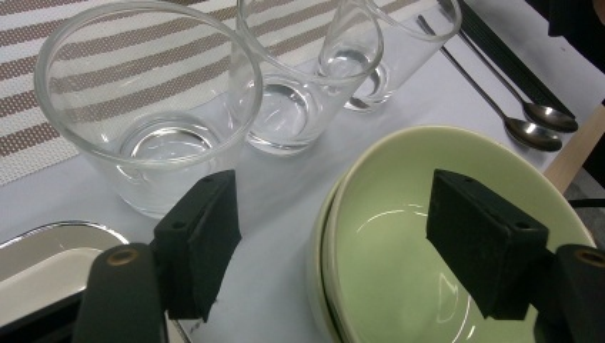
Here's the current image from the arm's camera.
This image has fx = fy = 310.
Depth estimate for point column 288, row 327, please. In cm, please. Format: JSON
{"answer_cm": 16.8}
Looking at this photo, what's the depth of point column 24, row 242 in cm? Format: JSON
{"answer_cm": 13.0}
From the camera, how far is point column 417, row 166 in cm? Format: JSON
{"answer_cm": 15.6}
For this image, determine the depth of point column 424, row 83. In cm, please. Format: JSON
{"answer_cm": 28.8}
Please report the distance between the lens and point column 464, row 220. In cm, please. Format: JSON
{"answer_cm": 8.3}
